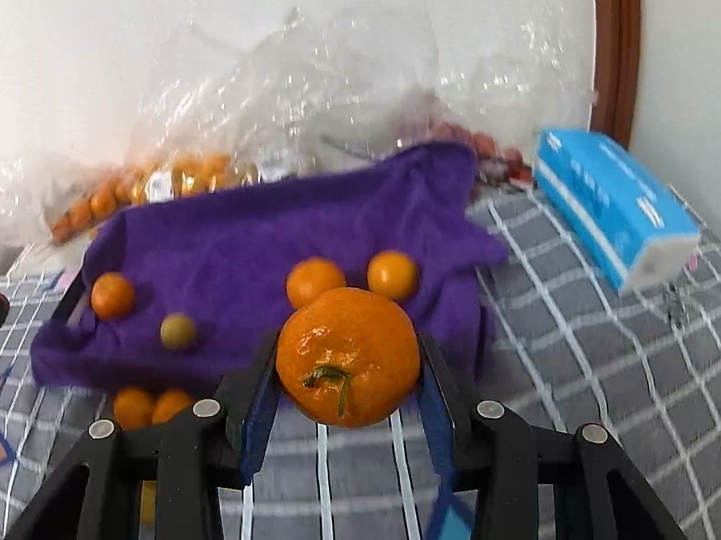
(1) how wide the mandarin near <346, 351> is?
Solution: Just about 40 millimeters.
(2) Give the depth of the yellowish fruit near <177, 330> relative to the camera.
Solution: I'd estimate 222 millimeters.
